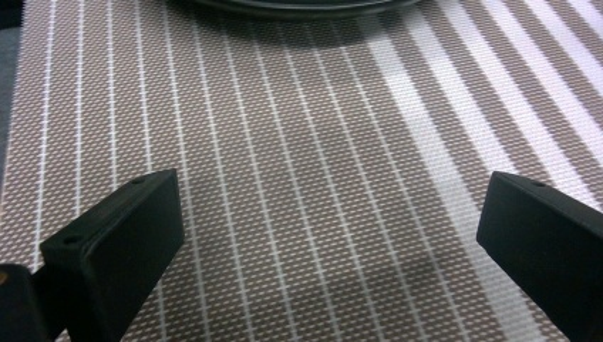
How far from the camera would you say the spot at pixel (464, 187) is in mm? Return JSON.
Answer:
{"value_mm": 115}
How far from the camera would you say the spot at pixel (330, 270) is in mm? Return JSON.
Answer:
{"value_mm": 102}
How far from the camera would you say the spot at pixel (475, 183) is in mm? Return JSON.
Answer:
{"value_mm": 116}
How far from the camera would you say the spot at pixel (369, 185) is in mm? Return JSON.
Answer:
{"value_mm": 114}
How far from the camera would you say the spot at pixel (454, 53) is in mm? Return JSON.
Answer:
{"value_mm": 143}
